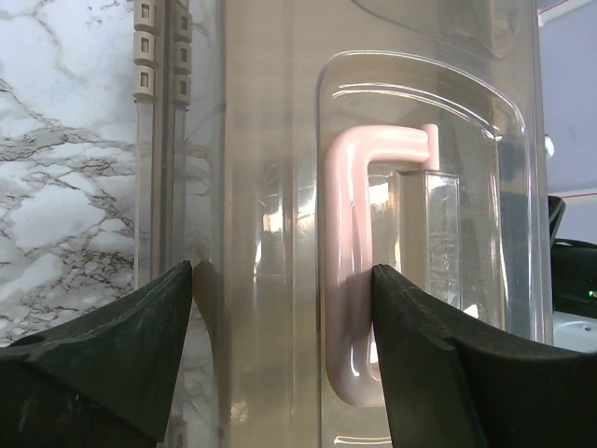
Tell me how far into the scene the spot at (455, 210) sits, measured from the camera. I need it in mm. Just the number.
178

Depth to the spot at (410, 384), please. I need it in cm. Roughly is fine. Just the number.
10

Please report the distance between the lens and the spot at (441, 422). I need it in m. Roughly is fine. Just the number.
0.08

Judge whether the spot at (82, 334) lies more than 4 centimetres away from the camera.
yes

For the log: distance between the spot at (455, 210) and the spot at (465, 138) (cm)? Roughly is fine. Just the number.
4

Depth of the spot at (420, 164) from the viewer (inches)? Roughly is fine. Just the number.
7

